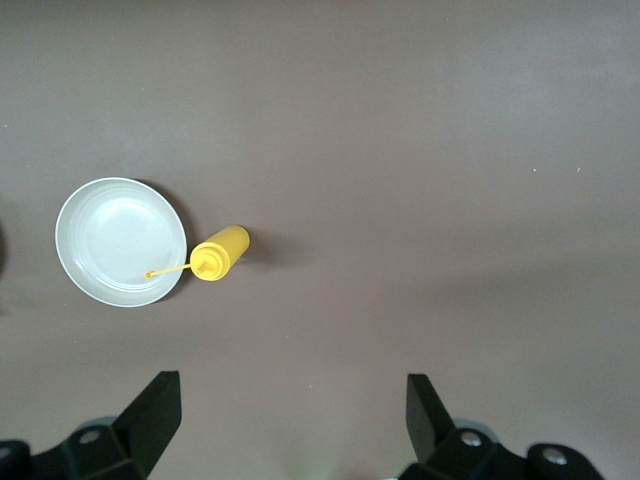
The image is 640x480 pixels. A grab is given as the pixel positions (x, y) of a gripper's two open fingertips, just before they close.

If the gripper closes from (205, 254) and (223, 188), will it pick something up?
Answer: No

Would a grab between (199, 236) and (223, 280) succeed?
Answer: Yes

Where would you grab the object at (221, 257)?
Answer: [[196, 236], [232, 278]]

